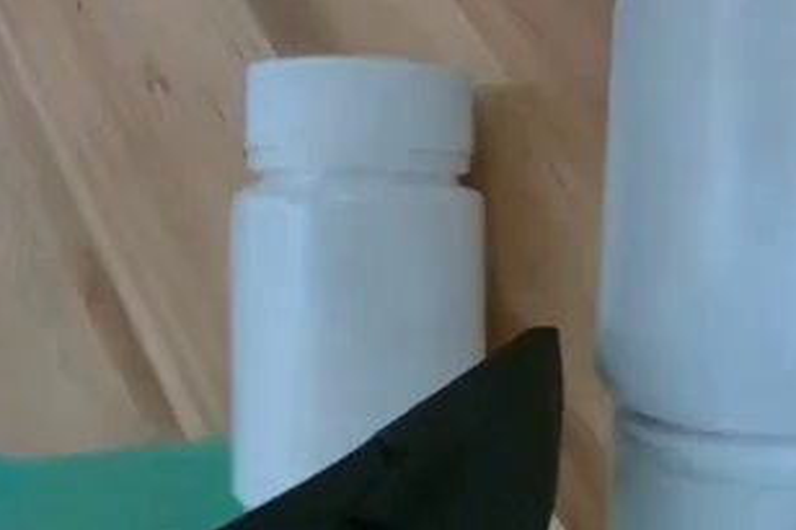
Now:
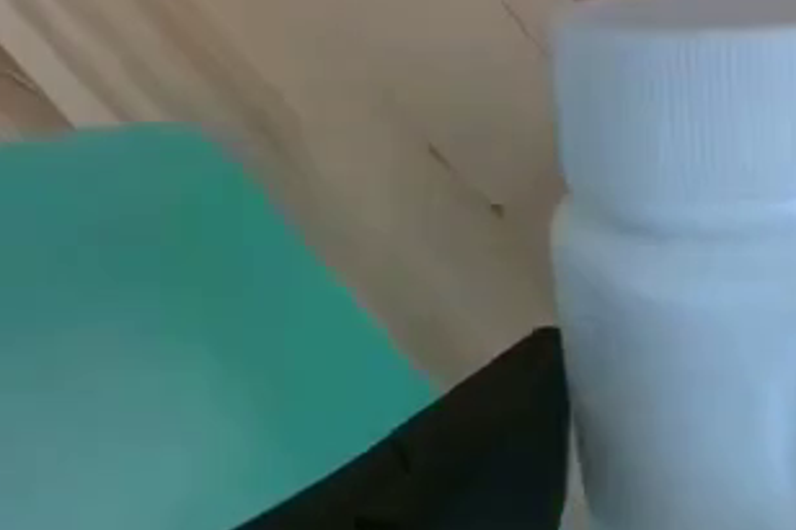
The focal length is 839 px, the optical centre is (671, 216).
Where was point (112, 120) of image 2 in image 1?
[204, 429]
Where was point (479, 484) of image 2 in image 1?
on the gripper
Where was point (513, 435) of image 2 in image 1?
on the gripper
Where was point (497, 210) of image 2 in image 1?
hidden
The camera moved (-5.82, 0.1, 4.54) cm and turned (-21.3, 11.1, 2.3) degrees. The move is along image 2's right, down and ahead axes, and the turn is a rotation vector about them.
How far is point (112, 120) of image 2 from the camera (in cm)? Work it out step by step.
Same point in image 1: (204, 429)
Lens distortion: small
Without the rotation = (204, 429) rotated by (21.3, -11.1, -2.3) degrees = (-15, 143)
Parallax in x = -15 - 112 = -127 px
Pixels from centre = -15 - 671 = -686 px
Depth = (focal length · move right - pixels from centre · move ahead) / parallax = (839 · (-5.82) - (-686) · 4.54) / (-127) = (-4882.98 - (-3114.44)) / (-127) = -1768.54 / (-127) = 13.9 cm
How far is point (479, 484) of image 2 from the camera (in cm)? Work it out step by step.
Same point in image 1: it moves with the camera, so can't triangulate
Estimated depth ≈ 6.8 cm
